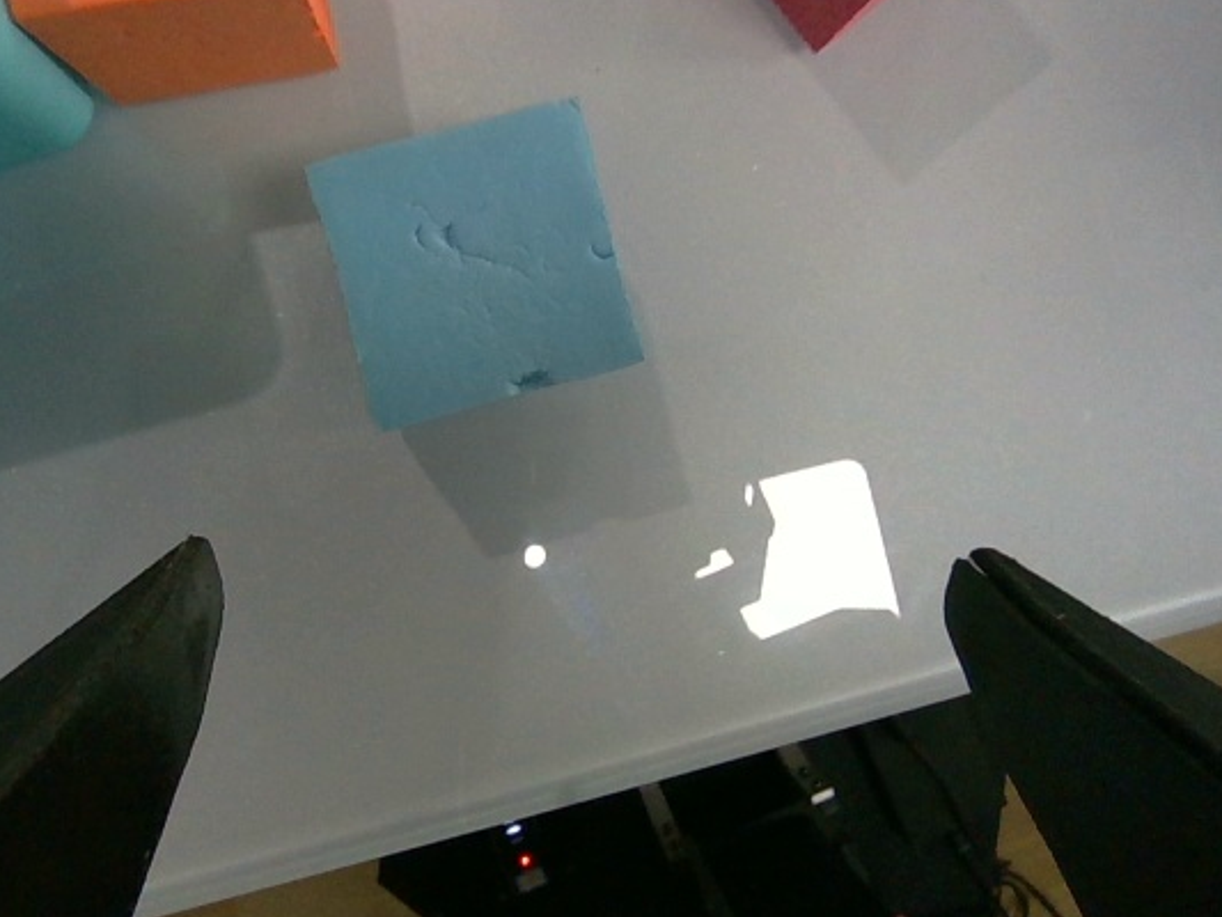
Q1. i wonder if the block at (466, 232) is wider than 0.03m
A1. yes

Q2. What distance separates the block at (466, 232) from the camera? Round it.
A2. 7in

